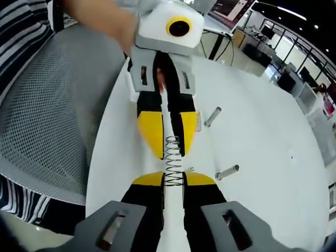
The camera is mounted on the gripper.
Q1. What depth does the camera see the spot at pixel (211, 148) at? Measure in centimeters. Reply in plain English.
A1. The distance from the camera to the spot at pixel (211, 148) is 25.9 cm.

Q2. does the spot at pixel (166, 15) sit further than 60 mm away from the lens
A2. yes

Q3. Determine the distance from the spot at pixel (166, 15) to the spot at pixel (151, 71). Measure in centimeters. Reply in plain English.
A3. The direct distance between the spot at pixel (166, 15) and the spot at pixel (151, 71) works out to 6.6 cm.

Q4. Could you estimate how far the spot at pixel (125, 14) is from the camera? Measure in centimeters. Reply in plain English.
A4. The spot at pixel (125, 14) lies at roughly 14.9 cm from the camera.

